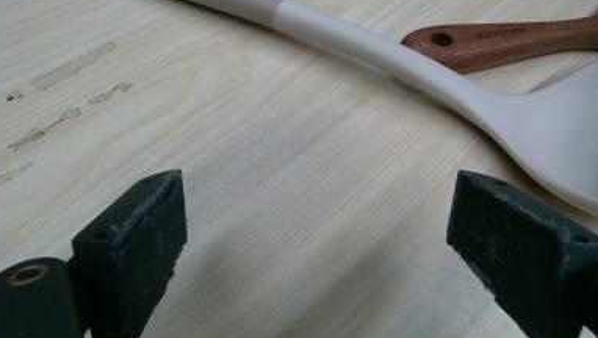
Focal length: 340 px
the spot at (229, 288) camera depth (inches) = 4.4
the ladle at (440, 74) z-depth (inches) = 5.5
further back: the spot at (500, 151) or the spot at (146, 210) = spot at (500, 151)
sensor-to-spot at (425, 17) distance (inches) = 7.0
